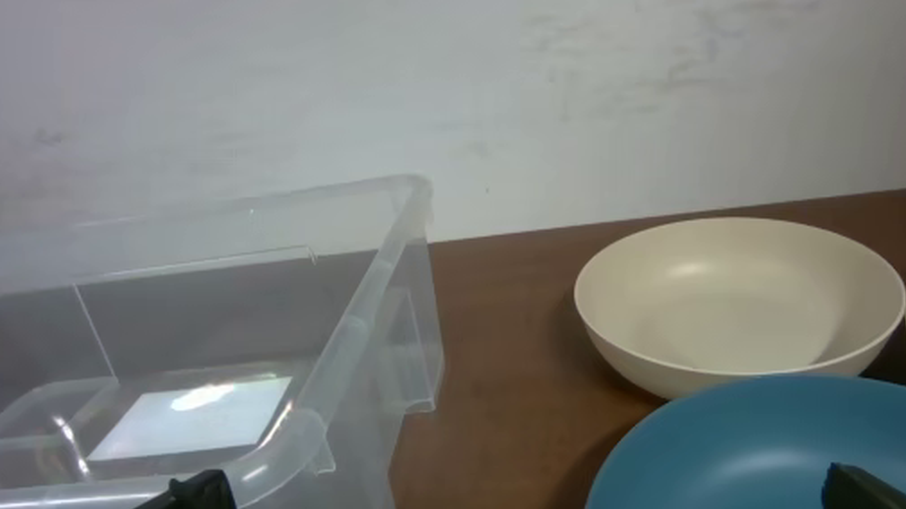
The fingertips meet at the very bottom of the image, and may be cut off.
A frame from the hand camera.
Relative to the jaws, the side-to-side position of the container at (x=191, y=341) is 25.7 cm to the left.
Ignoring sideways offset, the container at (x=191, y=341) is ahead of the fingertips along the approach axis by 32.3 cm.
Along where the gripper points, the separation between its tips and the bowl at (x=722, y=300) is 33.5 cm.
The left/right gap between the gripper fingers and the bowl at (x=722, y=300) measures 15.8 cm to the right.
